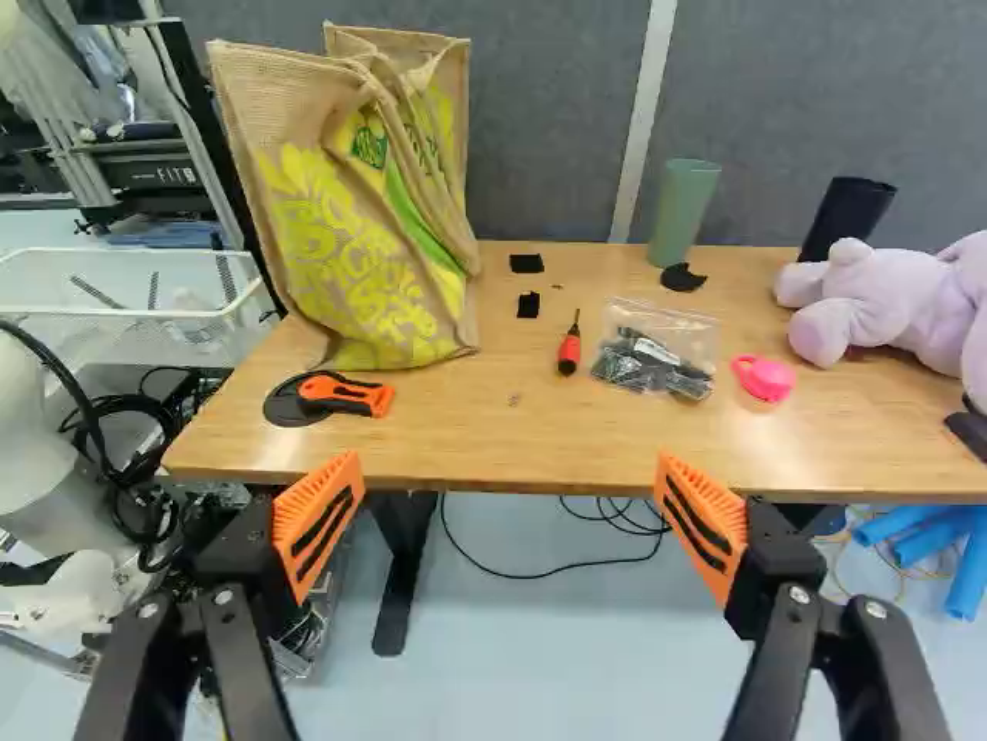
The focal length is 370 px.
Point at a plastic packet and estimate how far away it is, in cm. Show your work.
Location: (656, 348)
Edges: (602, 338), (714, 362)
Apparent size = √((714 - 602)² + (362 - 338)²) = 115 px
Real size ≈ 14.3 cm
Depth = focal length × real size / apparent size = 370 × 14.3 / 115 = 46.0 cm
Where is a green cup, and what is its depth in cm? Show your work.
Location: (687, 184)
Edges: (658, 206), (701, 219)
Apparent size = √((701 - 658)² + (219 - 206)²) = 45 px
Real size ≈ 7.5 cm
Depth = focal length × real size / apparent size = 370 × 7.5 / 45 = 61.7 cm
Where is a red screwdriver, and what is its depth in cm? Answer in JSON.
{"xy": [571, 343], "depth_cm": 46.1}
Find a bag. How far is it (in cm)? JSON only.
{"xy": [367, 243], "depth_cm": 35.7}
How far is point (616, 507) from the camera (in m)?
1.03
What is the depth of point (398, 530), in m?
0.83
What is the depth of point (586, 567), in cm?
91.3
